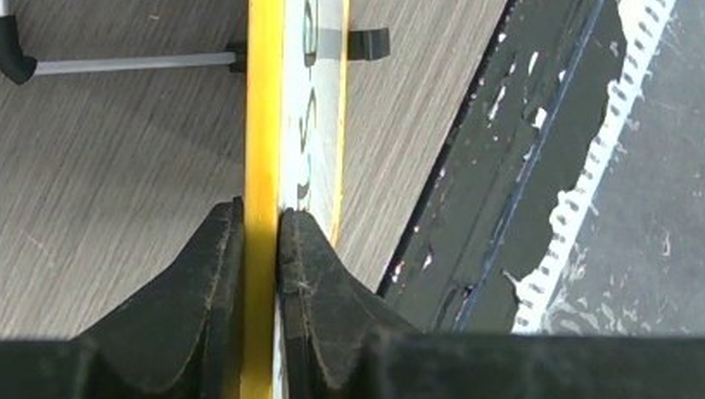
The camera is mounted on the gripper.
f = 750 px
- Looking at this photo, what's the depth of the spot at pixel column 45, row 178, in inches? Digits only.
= 11.1
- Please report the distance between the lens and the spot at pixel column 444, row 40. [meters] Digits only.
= 0.390
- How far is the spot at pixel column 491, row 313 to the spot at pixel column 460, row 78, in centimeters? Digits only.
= 14.1
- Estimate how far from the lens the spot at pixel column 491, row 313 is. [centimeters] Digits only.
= 45.3
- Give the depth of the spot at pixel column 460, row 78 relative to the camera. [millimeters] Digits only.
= 402
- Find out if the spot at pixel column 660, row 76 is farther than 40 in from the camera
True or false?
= False.
